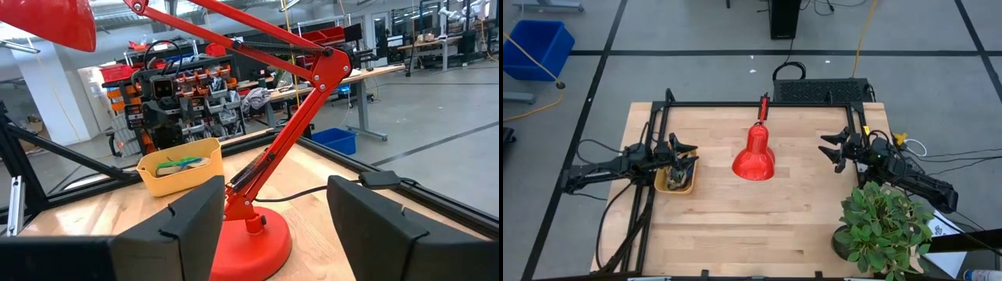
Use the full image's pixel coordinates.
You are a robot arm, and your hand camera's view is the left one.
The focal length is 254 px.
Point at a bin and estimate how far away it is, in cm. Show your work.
Location: (185, 181)
Endpoints: (141, 179), (221, 155)
Size in the image = √((221 − 141)² + (179 − 155)²) = 84 px
Actual size ≈ 18.6 cm
Depth = focal length × actual size ÷ size in the image = 254 × 18.6 ÷ 84 = 56.2 cm
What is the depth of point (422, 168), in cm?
204.0
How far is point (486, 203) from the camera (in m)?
1.51
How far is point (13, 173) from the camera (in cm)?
61.6
